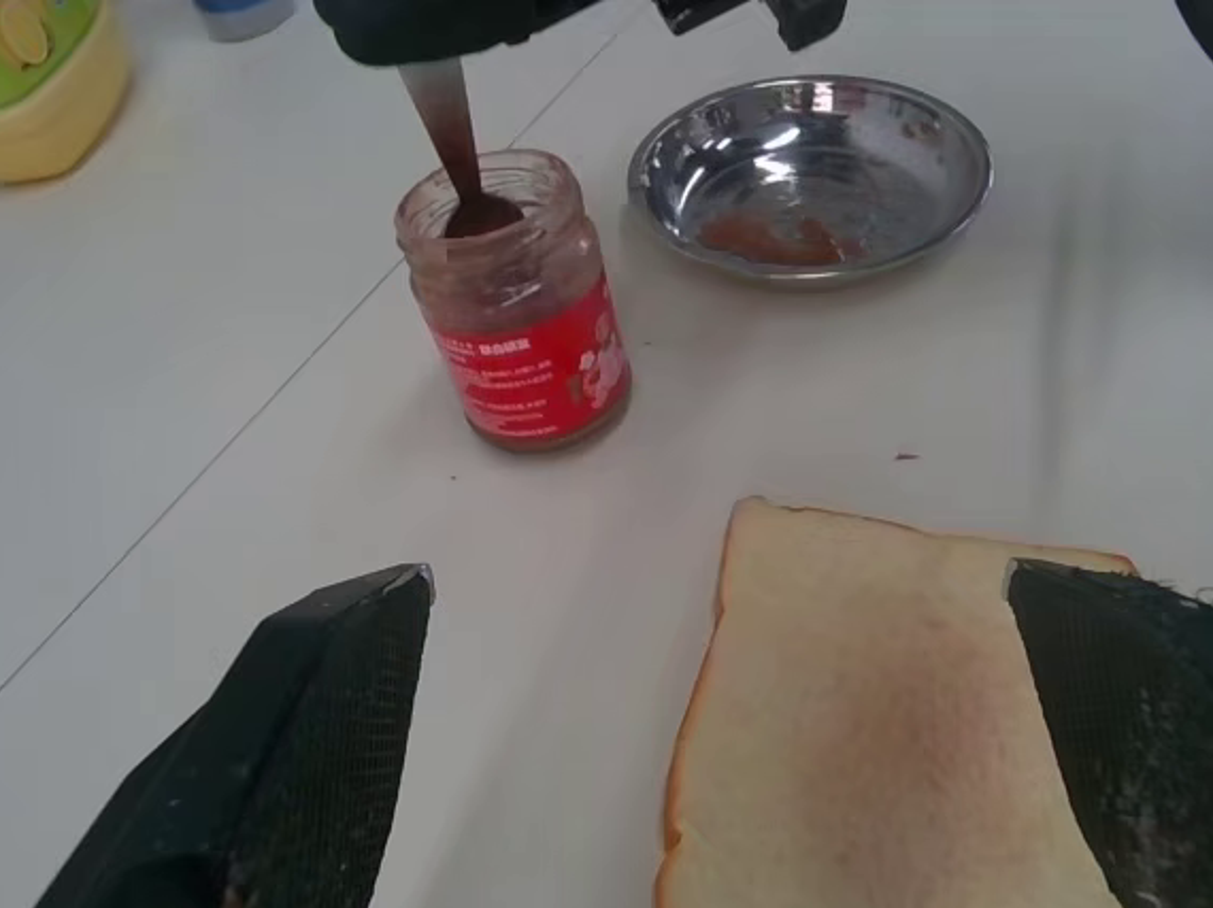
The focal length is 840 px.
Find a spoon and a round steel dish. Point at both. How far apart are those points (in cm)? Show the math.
Spoon: pixel (454, 152), depth ~ 21.2 cm
Round steel dish: pixel (813, 177), depth ~ 34.8 cm
Offset across the image ~ 12.8 cm
Depth offset = 34.8 - 21.2 = 13.6 cm
Distance = sqrt(offset across the image**2 + depth offset**2) = sqrt(12.8**2 + 13.6**2) = 18.7 cm
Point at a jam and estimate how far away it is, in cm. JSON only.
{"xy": [516, 309], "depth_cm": 22.5}
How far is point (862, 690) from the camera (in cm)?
19.5
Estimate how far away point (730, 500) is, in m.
0.248
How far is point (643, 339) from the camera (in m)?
0.299
